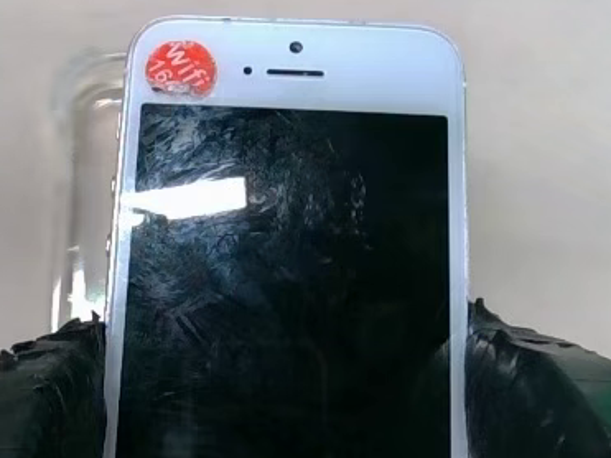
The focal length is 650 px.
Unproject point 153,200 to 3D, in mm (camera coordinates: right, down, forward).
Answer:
(-23, -4, 97)

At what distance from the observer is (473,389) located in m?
0.093

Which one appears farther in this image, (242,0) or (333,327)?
(242,0)

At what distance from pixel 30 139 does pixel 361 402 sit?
7.0 centimetres

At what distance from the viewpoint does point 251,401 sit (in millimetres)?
89

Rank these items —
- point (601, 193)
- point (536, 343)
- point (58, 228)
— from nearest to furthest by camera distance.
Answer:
point (536, 343)
point (58, 228)
point (601, 193)

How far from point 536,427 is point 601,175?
0.257ft

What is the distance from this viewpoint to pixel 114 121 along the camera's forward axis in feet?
0.383

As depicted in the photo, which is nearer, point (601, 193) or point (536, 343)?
point (536, 343)

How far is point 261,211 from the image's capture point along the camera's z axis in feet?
0.323

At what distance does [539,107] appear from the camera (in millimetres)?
141

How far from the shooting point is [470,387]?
0.308ft

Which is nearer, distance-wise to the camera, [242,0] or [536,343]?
[536,343]

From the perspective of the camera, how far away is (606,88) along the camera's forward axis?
0.488 feet

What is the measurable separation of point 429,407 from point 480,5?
0.091 m

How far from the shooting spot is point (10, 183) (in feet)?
0.344

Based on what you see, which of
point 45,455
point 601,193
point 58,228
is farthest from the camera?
point 601,193

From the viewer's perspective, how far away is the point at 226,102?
103 millimetres

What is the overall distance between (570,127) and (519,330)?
0.063m

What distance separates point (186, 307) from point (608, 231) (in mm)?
87

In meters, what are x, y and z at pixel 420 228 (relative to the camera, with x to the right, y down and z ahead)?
(0.017, 0.000, 0.101)

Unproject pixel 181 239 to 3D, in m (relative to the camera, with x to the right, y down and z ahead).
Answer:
(-0.018, 0.002, 0.095)

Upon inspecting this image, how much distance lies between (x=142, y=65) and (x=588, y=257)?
9.0 cm
